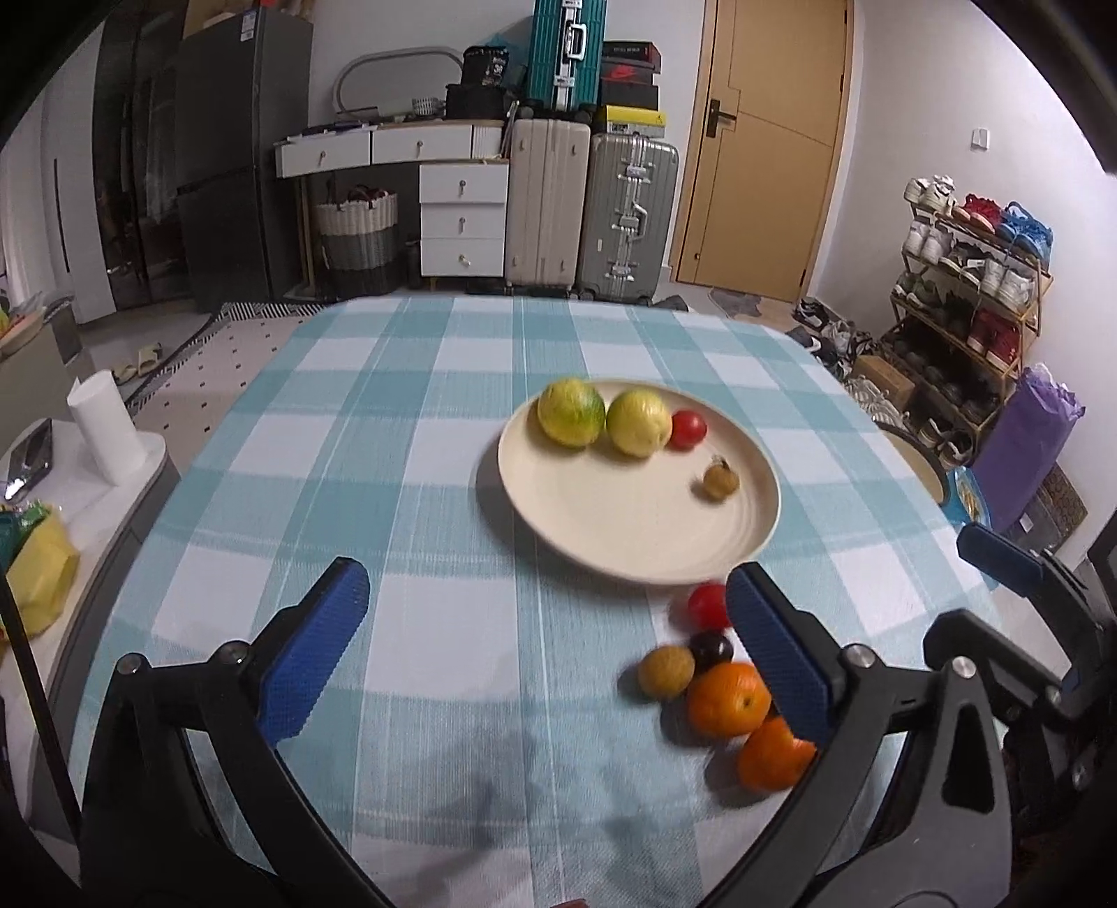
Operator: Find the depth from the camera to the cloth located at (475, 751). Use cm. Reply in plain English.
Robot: The camera is separated from the cloth located at (475, 751) by 17.3 centimeters.
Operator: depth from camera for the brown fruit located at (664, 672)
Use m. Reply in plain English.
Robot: The distance between the lens and the brown fruit located at (664, 672) is 0.193 meters.
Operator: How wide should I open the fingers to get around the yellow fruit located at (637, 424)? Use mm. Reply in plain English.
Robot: In reality, the yellow fruit located at (637, 424) is 51 millimeters wide.
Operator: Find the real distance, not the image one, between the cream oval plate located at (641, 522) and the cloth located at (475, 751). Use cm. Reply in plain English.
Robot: The segment joining the cream oval plate located at (641, 522) and the cloth located at (475, 751) has a length of 19.4 centimeters.
